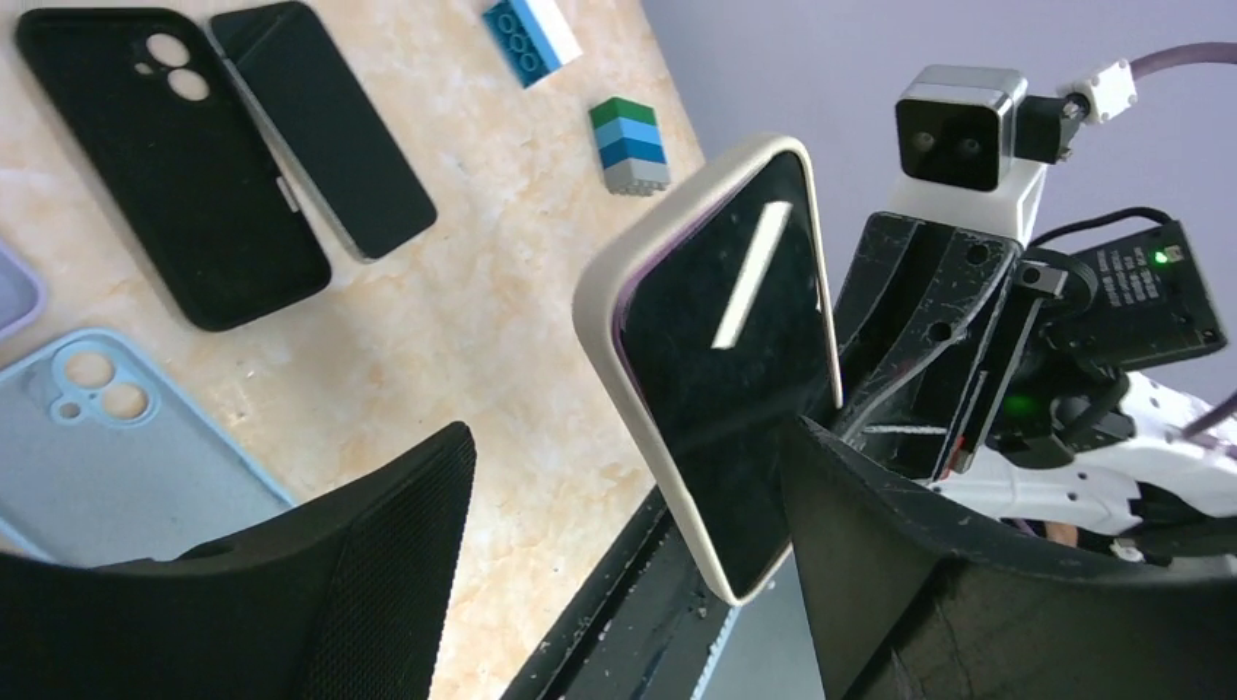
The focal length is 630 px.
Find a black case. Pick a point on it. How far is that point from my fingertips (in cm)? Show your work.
Where the fingertips would meet: at (628, 432), depth ≈ 14.9 cm
Black case: at (178, 153), depth ≈ 30.1 cm
Ahead = object depth - fingertip depth = 30.1 - 14.9 = 15.2 cm
Right of the fingertips ≈ -21.7 cm
Down from the fingertips ≈ -11.4 cm
Distance = sqrt(ahead^2 + right^2 + down^2) = sqrt(15.2^2 + (-21.7)^2 + (-11.4)^2) = 28.8 cm
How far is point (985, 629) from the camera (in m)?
0.065
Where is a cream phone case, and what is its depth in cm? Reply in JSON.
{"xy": [706, 190], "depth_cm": 13.3}
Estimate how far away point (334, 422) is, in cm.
34.0
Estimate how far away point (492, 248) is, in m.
0.455
